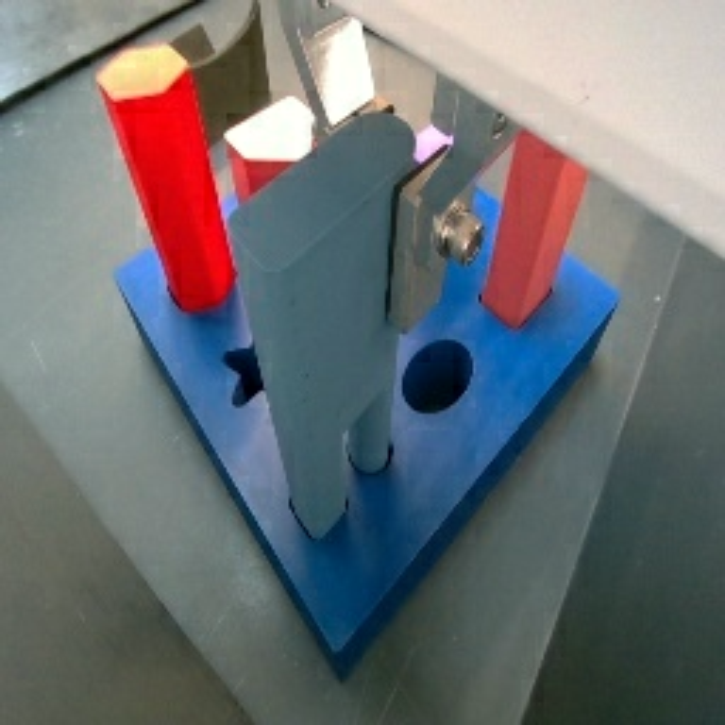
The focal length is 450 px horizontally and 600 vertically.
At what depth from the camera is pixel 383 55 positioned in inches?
20.90

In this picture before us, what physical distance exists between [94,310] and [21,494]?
0.14m

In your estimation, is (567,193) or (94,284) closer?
(567,193)

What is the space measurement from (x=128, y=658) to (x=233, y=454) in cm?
8.1

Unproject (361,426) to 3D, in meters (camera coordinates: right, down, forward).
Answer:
(0.003, 0.020, 0.193)

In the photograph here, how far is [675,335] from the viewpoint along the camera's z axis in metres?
0.28

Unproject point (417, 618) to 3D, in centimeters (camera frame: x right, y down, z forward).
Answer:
(3.3, 9.9, 23.0)

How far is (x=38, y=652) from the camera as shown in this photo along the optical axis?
17.8cm

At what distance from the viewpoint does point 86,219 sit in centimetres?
39.3

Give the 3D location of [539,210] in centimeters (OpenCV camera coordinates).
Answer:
(8.9, -5.6, 21.2)

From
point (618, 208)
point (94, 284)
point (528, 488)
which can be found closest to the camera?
point (528, 488)

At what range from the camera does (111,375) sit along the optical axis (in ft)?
1.02

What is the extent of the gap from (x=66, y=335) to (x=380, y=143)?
0.30 m

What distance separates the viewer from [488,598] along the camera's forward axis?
23.4 centimetres

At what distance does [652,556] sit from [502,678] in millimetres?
82

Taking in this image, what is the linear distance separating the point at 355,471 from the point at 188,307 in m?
0.13

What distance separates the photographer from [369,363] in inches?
6.72

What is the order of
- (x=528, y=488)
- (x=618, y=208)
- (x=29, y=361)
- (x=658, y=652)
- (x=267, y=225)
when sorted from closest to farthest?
(x=267, y=225)
(x=658, y=652)
(x=528, y=488)
(x=29, y=361)
(x=618, y=208)

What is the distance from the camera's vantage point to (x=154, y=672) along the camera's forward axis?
19.9 cm

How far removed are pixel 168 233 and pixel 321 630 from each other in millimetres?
166

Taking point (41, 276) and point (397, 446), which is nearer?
point (397, 446)

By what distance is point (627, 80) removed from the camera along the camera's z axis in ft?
0.21

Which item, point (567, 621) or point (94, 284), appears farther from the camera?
point (94, 284)
